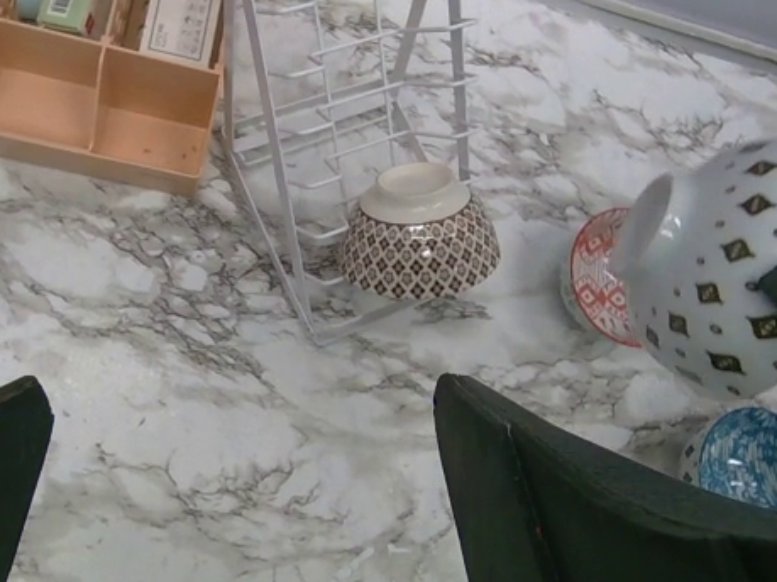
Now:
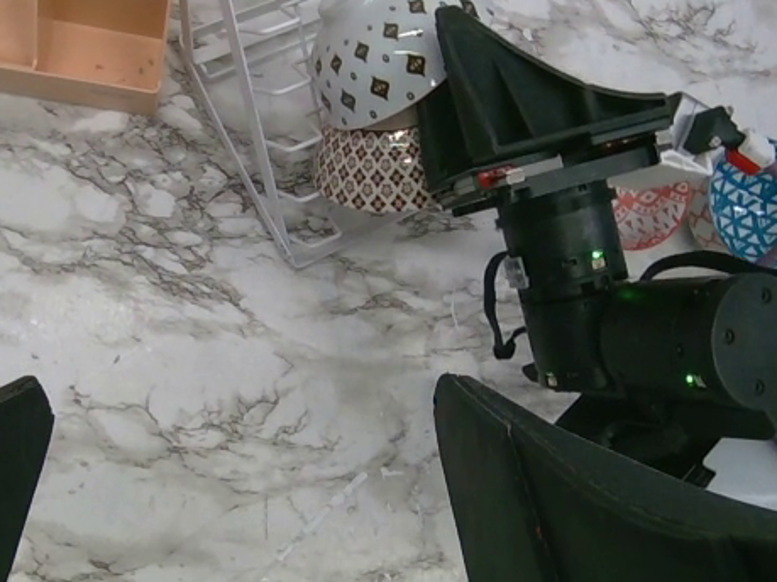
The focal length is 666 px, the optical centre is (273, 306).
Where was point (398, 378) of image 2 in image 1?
[409, 456]
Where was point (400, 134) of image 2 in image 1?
[420, 228]
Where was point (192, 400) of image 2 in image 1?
[210, 465]
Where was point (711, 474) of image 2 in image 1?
hidden
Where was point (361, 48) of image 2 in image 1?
moved
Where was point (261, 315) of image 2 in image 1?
[281, 388]
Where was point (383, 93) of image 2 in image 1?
moved
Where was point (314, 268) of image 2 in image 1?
[333, 346]
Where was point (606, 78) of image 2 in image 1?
[618, 183]
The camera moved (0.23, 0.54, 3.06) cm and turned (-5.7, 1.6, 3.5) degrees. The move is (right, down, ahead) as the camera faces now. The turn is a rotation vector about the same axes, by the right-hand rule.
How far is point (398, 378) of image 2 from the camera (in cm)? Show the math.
Same point in image 1: (409, 456)
Lens distortion: small
Without the rotation = (409, 456) rotated by (5.7, -1.6, -3.5) degrees = (394, 379)
Shift in x = 394 - 398 = -4 px, too small to triangulate
Depth ≈ 51.6 cm
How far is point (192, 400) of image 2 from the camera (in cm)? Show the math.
Same point in image 1: (210, 465)
Lens distortion: small
Without the rotation = (210, 465) rotated by (5.7, -1.6, -3.5) degrees = (200, 401)
Shift in x = 200 - 192 = 8 px, too small to triangulate
Depth ≈ 47.8 cm
